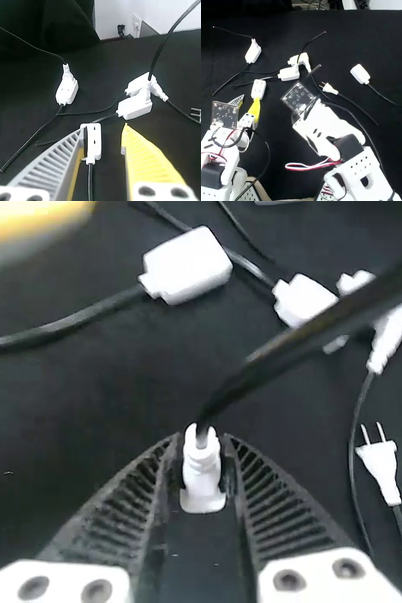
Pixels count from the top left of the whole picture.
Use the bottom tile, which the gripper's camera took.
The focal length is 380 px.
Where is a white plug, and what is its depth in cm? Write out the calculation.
Location: (203, 481)
Endpoints: (182, 468), (220, 468)
Size in the image = 220 − 182 = 38 px
Actual size ≈ 1.2 cm
Distance from the camera = focal length × actual size / size in the image = 380 × 1.2 / 38 = 12.0 cm
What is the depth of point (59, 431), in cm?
21.8
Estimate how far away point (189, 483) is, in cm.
12.6
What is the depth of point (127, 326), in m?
0.244
